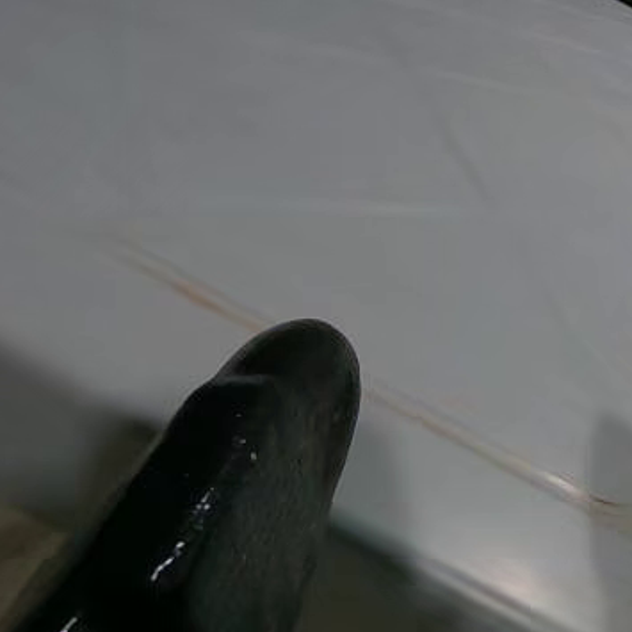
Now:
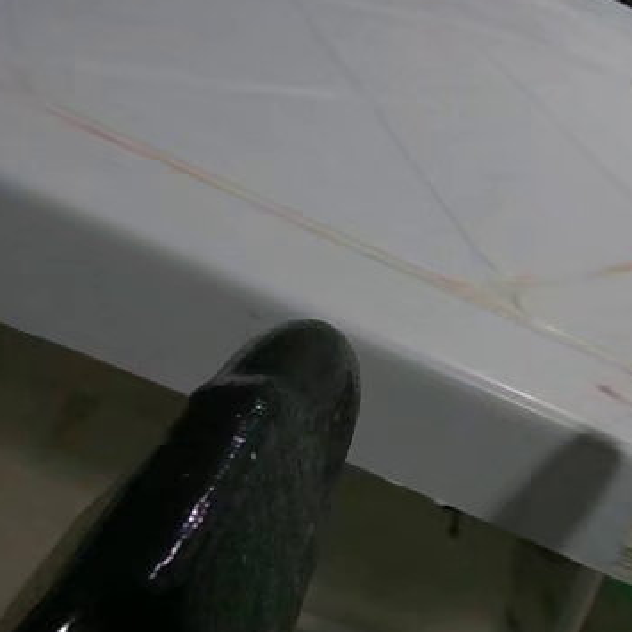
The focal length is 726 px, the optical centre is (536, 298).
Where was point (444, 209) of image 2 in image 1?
[595, 381]
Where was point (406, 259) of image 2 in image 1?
[559, 472]
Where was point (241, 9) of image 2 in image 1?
[364, 101]
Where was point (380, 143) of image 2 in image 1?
[518, 283]
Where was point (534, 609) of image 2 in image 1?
out of view
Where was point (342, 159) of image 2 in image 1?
[477, 313]
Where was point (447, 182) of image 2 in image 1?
[596, 337]
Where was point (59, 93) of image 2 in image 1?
[156, 241]
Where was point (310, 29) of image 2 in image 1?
[437, 123]
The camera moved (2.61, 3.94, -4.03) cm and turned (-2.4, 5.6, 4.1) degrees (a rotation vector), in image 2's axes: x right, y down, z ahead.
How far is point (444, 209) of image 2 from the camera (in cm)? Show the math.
In image 1: (595, 381)
Lens distortion: small
Corrected for the turn = (595, 381) rotated by (2.4, -5.6, -4.1) degrees = (529, 348)
Parallax in y = 348 - 209 = 139 px
Pixels from centre = 348 - 298 = 50 px
Depth = (focal length · move down - pixels from centre · move ahead) / parallax = (726 · 3.94 - 50 · (-4.03)) / 139 = (2860.44 - (-201.5)) / 139 = 3061.94 / 139 = 22.0 cm
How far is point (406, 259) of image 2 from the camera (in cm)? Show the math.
In image 1: (559, 472)
Lens distortion: small
Corrected for the turn = (559, 472) rotated by (2.4, -5.6, -4.1) degrees = (499, 441)
Parallax in y = 441 - 259 = 182 px
Pixels from centre = 441 - 298 = 143 px
Depth = (focal length · move down - pixels from centre · move ahead) / parallax = (726 · 3.94 - 143 · (-4.03)) / 182 = (2860.44 - (-576.29)) / 182 = 3436.73 / 182 = 18.9 cm
